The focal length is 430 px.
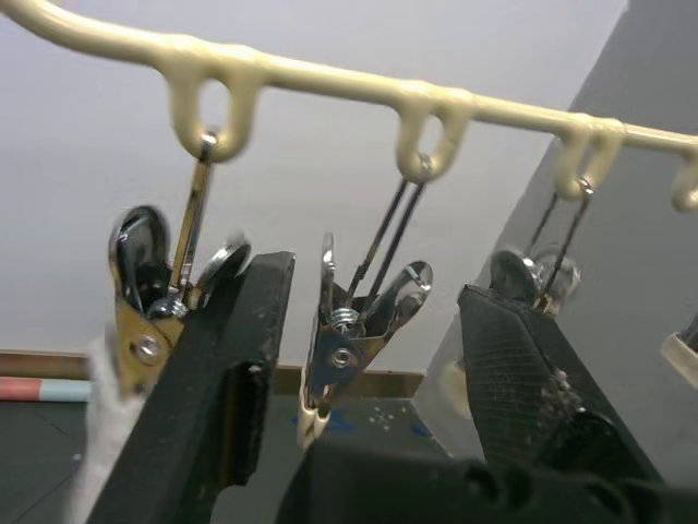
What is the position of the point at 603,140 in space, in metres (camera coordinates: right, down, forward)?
(0.081, -0.039, 0.133)

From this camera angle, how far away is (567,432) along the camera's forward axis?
0.065 m

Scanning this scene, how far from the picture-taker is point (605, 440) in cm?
6.4

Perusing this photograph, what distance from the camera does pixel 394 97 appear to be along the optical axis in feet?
0.378

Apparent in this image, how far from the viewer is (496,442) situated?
7.8 cm

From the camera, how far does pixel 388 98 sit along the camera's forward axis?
11.6cm

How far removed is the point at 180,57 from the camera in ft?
0.331

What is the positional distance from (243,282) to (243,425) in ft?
0.085

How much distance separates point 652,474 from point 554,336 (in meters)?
0.025

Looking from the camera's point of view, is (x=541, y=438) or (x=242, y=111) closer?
(x=541, y=438)

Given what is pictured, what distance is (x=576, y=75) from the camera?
2.679 feet

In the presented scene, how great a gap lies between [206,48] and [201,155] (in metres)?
0.026

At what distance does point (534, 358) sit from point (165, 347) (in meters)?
0.082

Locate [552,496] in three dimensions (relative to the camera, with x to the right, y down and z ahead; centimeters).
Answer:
(2.4, 2.8, 5.0)

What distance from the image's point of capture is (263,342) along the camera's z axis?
0.228 feet

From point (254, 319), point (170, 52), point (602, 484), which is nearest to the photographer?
point (602, 484)

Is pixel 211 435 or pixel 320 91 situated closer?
pixel 211 435
